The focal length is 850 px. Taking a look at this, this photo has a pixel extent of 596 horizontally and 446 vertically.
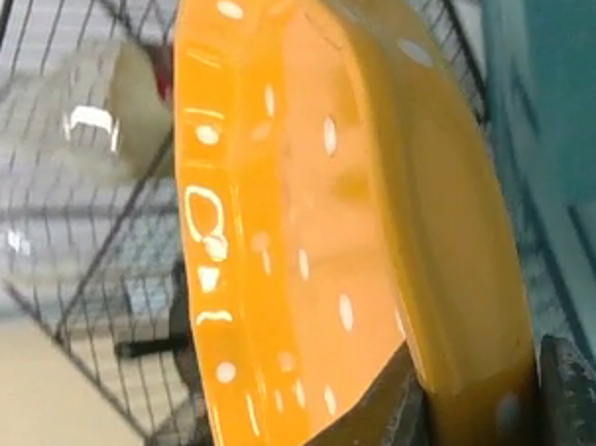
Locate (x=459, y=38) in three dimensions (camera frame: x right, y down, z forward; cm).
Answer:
(8.7, -9.9, 45.2)

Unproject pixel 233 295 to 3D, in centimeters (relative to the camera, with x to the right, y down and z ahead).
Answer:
(-1.6, 2.0, 23.6)

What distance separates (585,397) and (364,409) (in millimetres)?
28

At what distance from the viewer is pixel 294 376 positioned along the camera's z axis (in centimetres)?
22.3

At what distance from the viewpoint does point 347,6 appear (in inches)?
5.26

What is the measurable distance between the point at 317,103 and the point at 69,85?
0.728 feet

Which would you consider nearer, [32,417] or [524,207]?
[524,207]

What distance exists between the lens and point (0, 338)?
61.0cm

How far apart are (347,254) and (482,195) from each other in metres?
0.068

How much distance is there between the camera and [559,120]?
0.355 m

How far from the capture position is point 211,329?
24.5cm

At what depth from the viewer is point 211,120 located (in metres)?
0.239

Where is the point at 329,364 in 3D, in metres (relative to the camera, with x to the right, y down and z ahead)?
(0.008, 0.033, 0.201)

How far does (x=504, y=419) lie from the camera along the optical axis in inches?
3.92

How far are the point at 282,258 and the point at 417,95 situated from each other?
0.103 metres

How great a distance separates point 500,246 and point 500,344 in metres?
0.015

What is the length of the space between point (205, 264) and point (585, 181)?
0.620 feet

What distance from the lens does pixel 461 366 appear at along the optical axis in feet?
0.359

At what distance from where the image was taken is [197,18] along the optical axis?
22.5 cm
